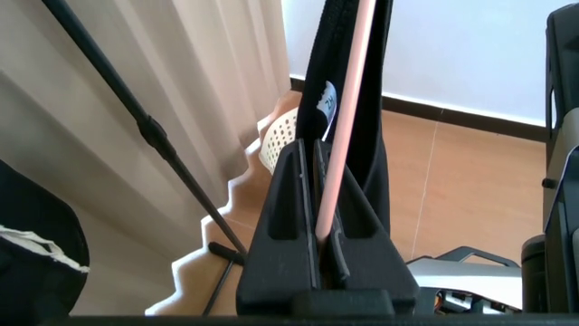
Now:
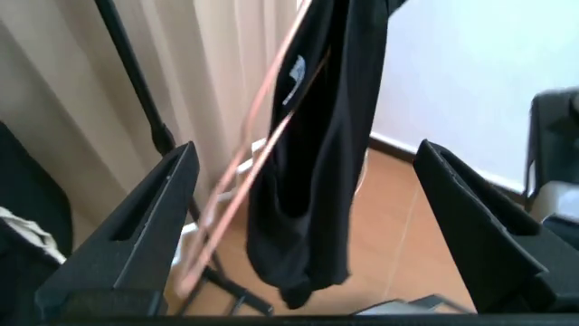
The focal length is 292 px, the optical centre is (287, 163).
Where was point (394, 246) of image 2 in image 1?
[416, 204]
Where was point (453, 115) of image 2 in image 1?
[463, 57]
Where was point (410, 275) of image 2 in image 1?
[435, 230]
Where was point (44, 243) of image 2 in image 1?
[49, 250]
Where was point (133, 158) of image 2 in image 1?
[136, 155]
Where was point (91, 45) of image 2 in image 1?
[67, 46]
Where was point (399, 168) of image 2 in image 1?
[409, 122]
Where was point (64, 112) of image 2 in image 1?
[55, 120]
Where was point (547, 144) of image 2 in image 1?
[569, 65]
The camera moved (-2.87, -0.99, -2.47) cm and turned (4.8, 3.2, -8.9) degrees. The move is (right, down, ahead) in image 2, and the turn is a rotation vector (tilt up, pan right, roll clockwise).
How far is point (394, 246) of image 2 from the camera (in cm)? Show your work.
Match in image 1: (416, 204)
Lens distortion: small
With the camera's turn undone = (416, 204) rotated by (-4.8, -3.2, 8.9) degrees = (389, 246)
Shift in x = 389 - 394 = -5 px, too small to triangulate
Depth ≈ 121.9 cm
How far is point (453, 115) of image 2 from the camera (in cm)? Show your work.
Match in image 1: (463, 57)
Lens distortion: small
With the camera's turn undone = (463, 57) rotated by (-4.8, -3.2, 8.9) degrees = (449, 112)
Shift in x = 449 - 453 = -4 px, too small to triangulate
Depth ≈ 125.6 cm
